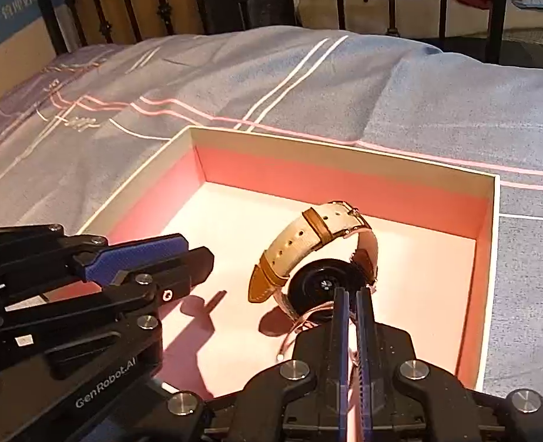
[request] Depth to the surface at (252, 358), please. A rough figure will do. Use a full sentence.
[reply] The surface at (252, 358) lies at roughly 0.17 m from the camera.
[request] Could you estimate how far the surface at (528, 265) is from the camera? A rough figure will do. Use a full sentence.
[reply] In this image, the depth of the surface at (528, 265) is roughly 0.16 m.
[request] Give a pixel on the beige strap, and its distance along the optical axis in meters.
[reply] (296, 241), 0.15 m
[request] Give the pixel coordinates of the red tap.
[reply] I don't see any red tap in this image.
